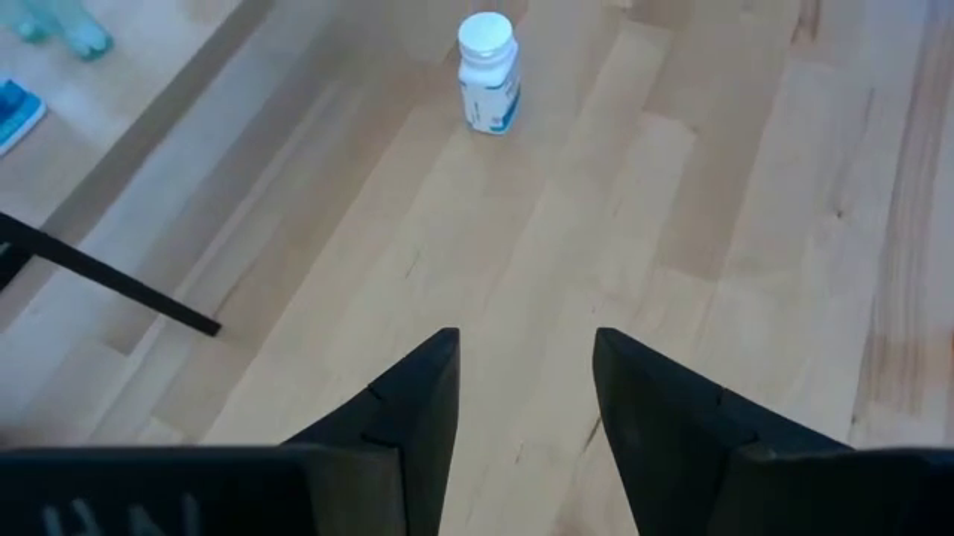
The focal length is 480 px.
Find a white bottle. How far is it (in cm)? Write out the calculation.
Position in the image: (485, 36)
Edge pixels: (459, 74), (517, 72)
Size in pixels = sqrt((517 - 459)**2 + (74 - 72)**2) = 58 px
Physical size ~ 4.5 cm
Depth = focal length * physical size / size in pixels = 480 * 4.5 / 58 = 37.2 cm
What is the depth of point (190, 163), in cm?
43.6
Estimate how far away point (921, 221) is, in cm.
33.5
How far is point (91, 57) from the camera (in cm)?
28.1
